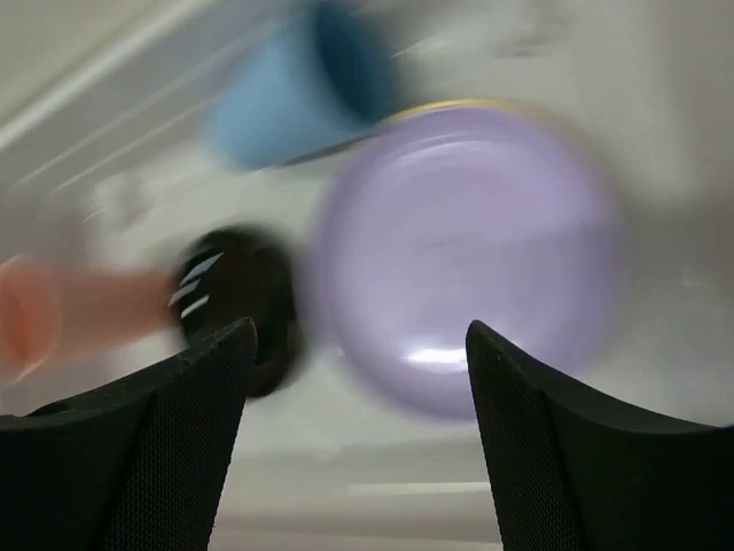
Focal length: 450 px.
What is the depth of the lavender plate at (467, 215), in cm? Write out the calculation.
Physical size ≈ 22.9 cm
Edges: (320, 322), (606, 191)
Size in pixels = √((606 − 320)² + (322 − 191)²) = 315 px
Depth = focal length × physical size ÷ size in pixels = 450 × 22.9 ÷ 315 = 32.7 cm
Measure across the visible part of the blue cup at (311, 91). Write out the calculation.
Physical size ≈ 14.4 cm
Edges: (232, 160), (376, 36)
Size in pixels = √((376 − 232)² + (160 − 36)²) = 190 px
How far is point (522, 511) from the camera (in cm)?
9.3
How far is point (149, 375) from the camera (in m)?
0.096
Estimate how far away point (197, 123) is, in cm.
39.7
